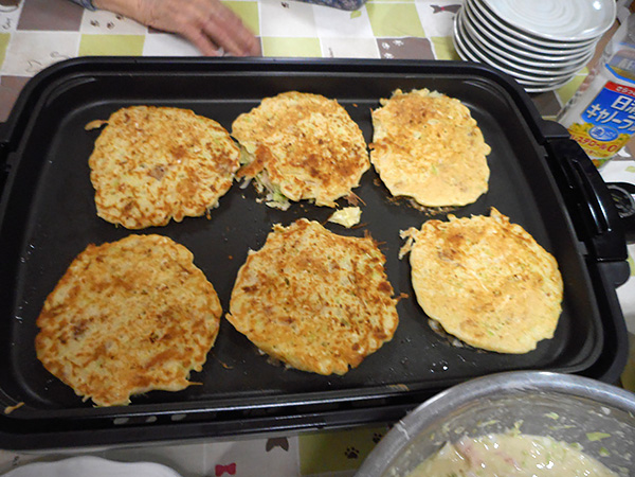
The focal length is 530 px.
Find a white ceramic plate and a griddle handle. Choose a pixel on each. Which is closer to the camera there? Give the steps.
White ceramic plate: at (519, 57), depth ≈ 59.6 cm
Griddle handle: at (588, 200), depth ≈ 48.1 cm
Compare the depths: 48.1 < 59.6
Closer: griddle handle
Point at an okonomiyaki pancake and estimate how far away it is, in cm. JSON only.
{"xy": [128, 320], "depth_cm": 44.0}
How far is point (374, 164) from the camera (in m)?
0.547
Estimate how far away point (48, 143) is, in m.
0.510
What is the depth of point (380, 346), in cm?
45.2
